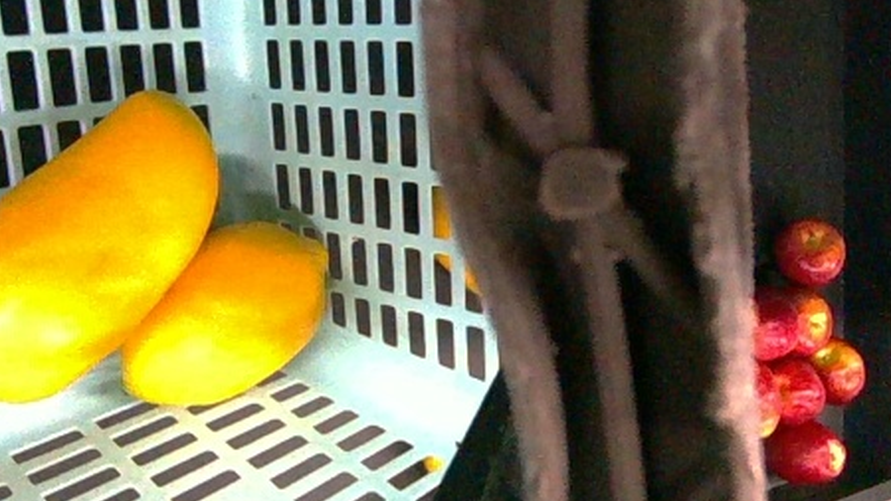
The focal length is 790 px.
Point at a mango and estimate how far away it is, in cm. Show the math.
Location: (78, 250)
Endpoints: (24, 180), (136, 329)
Size in pixels = √((136 − 24)² + (329 − 180)²) = 186 px
True size ≈ 6.0 cm
Distance = focal length × true size / size in pixels = 790 × 6.0 / 186 = 25.5 cm
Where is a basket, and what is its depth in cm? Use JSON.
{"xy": [62, 498], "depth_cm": 25.5}
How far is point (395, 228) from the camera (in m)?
0.294
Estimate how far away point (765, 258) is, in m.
0.940
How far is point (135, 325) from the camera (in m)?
0.271
